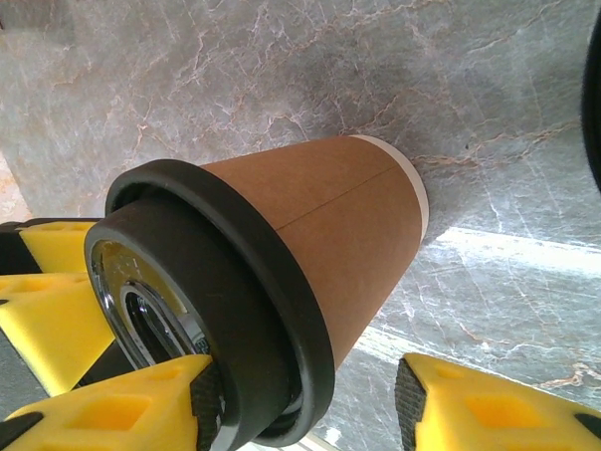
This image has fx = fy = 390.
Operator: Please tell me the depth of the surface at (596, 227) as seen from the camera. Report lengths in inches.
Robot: Approximately 5 in
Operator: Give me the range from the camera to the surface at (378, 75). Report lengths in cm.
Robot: Approximately 15 cm
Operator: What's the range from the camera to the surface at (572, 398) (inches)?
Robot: Approximately 6 in
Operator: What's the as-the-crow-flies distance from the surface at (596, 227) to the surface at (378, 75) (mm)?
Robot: Approximately 90 mm
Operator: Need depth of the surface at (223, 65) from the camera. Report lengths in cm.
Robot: Approximately 20 cm
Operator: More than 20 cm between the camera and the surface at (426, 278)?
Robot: No
